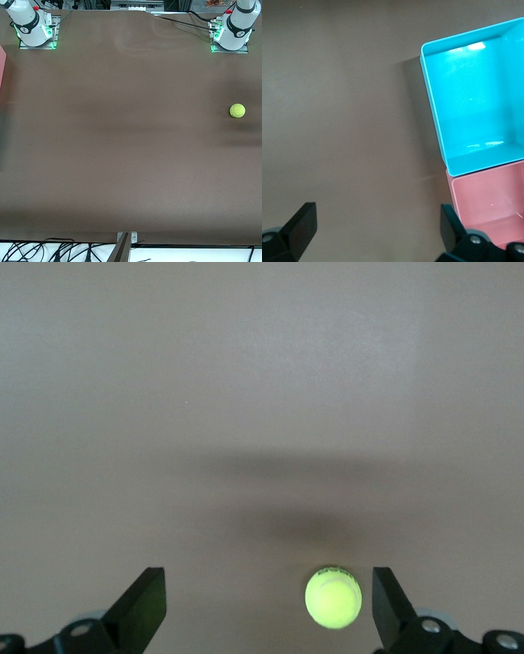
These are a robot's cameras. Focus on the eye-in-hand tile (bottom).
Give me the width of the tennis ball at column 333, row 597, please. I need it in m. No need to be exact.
0.07 m or so.
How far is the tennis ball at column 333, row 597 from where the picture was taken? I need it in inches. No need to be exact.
15 in from the camera.
